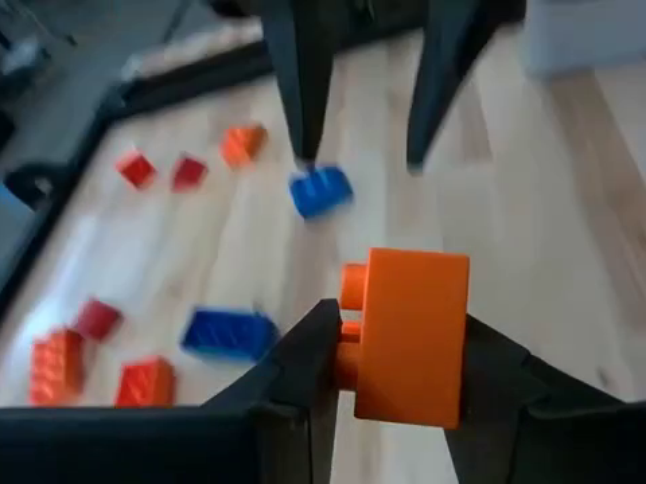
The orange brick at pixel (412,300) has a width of 1.9 centimeters.
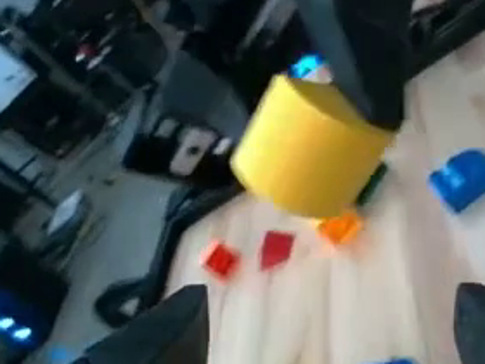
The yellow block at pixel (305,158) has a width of 3.4 centimeters.
